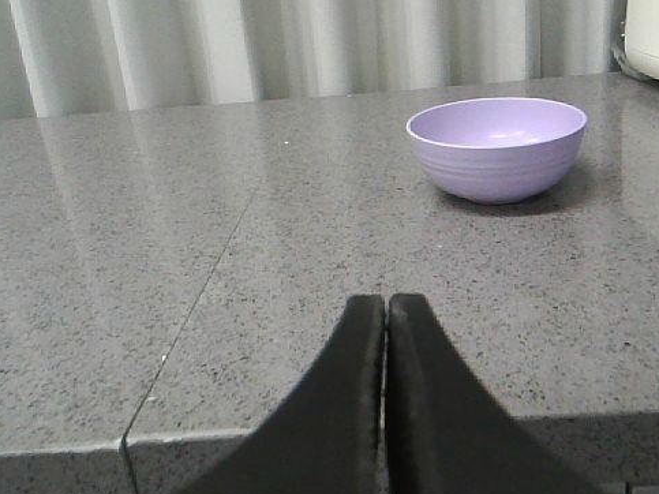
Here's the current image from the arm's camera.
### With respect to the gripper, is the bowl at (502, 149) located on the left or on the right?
right

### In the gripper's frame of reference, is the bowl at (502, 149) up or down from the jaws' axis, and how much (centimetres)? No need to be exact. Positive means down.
8

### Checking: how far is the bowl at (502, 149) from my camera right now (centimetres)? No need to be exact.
46

